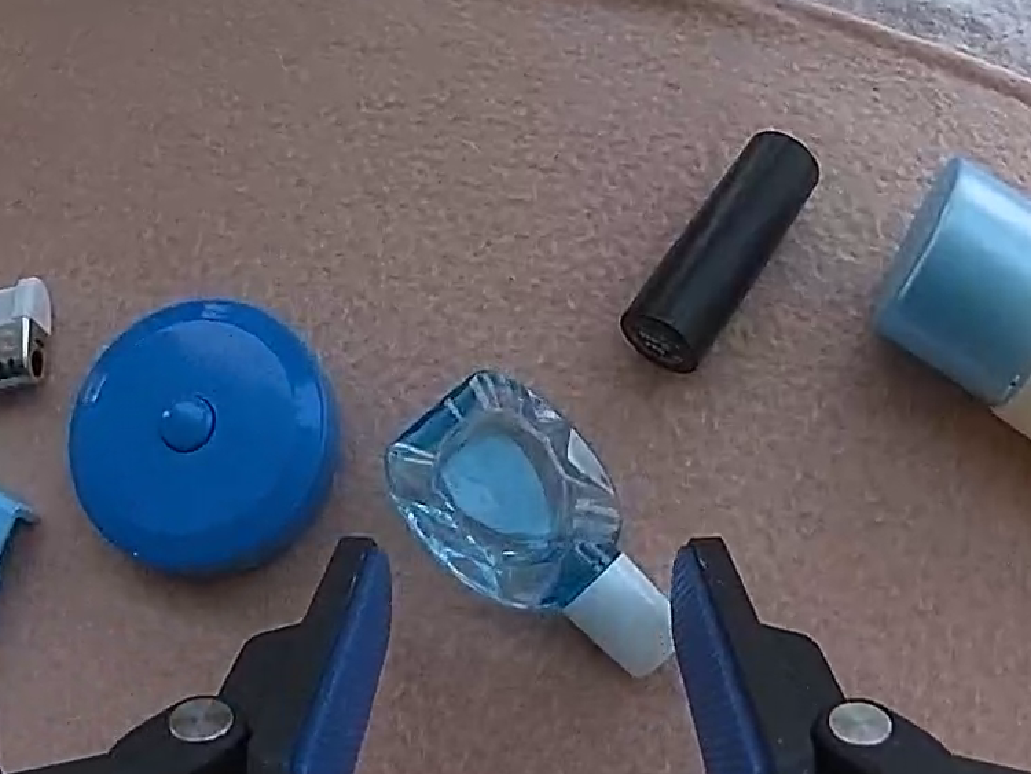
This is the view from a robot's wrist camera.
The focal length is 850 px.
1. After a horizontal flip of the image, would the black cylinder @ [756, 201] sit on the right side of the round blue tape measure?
no
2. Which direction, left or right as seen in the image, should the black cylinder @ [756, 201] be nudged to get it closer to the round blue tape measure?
left
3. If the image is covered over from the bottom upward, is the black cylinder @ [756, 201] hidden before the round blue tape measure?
no
